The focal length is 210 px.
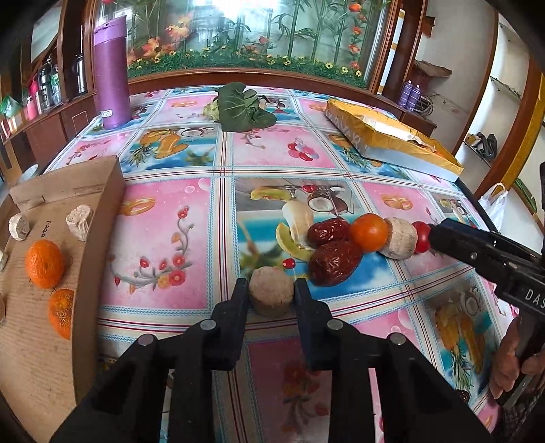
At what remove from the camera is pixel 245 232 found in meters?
0.16

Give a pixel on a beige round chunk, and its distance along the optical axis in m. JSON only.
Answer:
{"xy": [270, 294], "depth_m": 0.108}

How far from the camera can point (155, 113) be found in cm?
30.9

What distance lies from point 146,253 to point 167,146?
163 millimetres

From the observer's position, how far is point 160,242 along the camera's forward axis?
0.465ft

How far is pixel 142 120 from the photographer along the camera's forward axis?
0.29 metres

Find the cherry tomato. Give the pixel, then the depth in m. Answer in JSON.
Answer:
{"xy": [422, 234], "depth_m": 0.155}

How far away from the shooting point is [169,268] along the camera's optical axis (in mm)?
130

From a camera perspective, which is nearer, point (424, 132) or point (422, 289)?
point (422, 289)

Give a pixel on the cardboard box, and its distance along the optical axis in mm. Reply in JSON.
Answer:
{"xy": [98, 218], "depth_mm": 111}

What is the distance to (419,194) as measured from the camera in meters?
0.25

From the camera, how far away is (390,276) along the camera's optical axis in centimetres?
15.1

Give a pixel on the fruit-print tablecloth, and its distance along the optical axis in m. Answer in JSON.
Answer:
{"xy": [163, 238], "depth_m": 0.144}

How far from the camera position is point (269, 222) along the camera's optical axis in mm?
169

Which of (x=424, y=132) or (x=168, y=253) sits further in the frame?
(x=424, y=132)

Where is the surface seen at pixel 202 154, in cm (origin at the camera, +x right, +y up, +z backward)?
(-7.9, 8.6, -22.1)

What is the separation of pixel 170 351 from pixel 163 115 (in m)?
0.39

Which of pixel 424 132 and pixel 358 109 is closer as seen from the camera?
pixel 358 109

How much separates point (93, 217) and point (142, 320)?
0.251ft

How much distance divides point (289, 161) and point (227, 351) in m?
0.21

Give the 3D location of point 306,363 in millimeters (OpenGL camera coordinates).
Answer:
(20, -78, -102)
